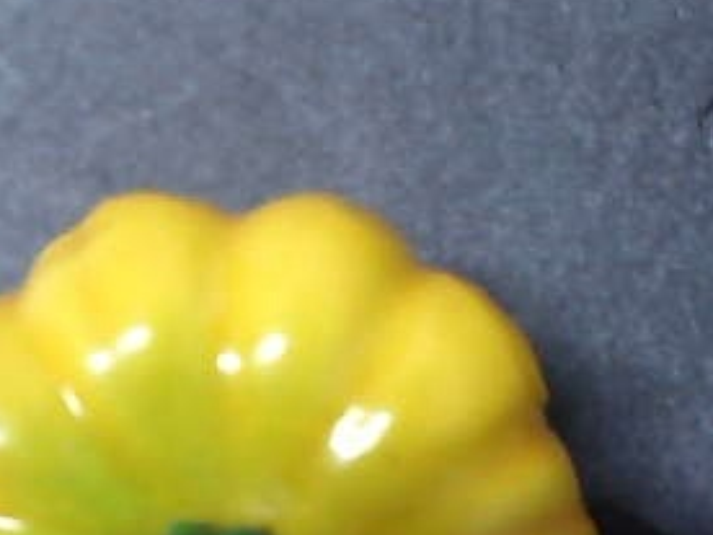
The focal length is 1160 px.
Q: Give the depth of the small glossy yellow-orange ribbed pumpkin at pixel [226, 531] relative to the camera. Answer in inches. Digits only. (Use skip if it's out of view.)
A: 3.9
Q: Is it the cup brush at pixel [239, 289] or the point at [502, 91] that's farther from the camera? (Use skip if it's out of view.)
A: skip
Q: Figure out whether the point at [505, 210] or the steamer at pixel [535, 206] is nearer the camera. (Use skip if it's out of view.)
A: skip
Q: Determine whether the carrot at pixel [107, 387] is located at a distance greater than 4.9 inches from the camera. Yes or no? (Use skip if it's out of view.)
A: skip
